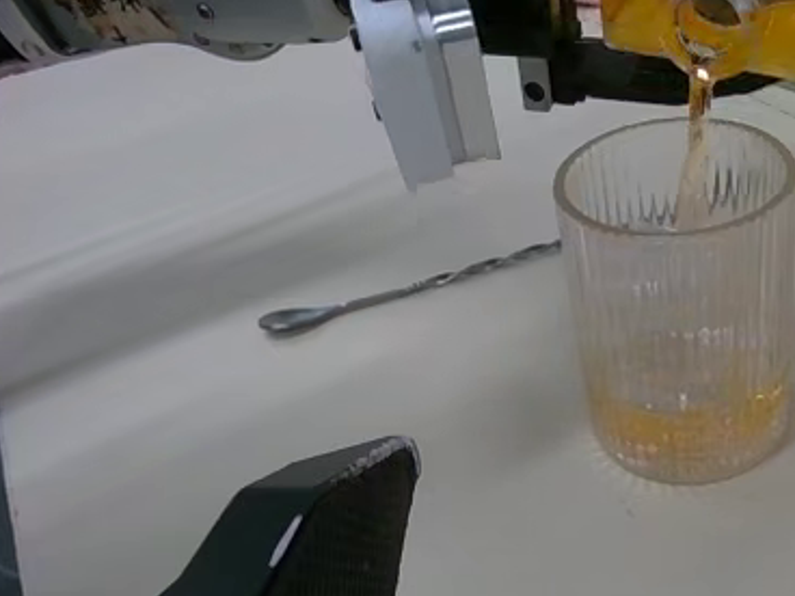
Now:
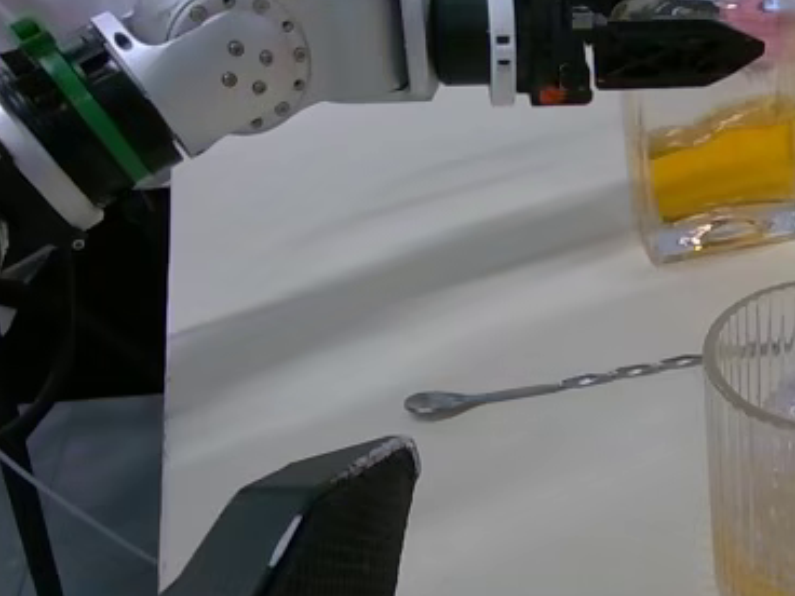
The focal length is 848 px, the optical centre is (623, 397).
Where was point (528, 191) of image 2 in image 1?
[355, 117]
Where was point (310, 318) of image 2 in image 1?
[139, 261]
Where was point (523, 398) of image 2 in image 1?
[381, 304]
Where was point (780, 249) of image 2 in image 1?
hidden
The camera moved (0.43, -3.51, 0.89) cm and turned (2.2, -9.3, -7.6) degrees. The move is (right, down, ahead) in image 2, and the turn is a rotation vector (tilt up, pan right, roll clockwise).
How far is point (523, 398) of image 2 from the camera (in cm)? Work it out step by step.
In image 1: (381, 304)
Lens distortion: small
Without the rotation = (381, 304) rotated by (-2.2, 9.3, 7.6) degrees = (536, 318)
Shift in y = 318 - 398 = -80 px
Pixels from centre = 318 - 397 = -79 px
Depth = (focal length * move down - pixels from centre * move ahead) / shift = (848 * (-3.51) - (-79) * 0.89) / (-80) = (-2976.48 - (-70.31)) / (-80) = -2906.17 / (-80) = 36.3 cm
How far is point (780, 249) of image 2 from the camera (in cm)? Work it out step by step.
In image 1: hidden, so can't triangulate
Depth ~ 44.2 cm
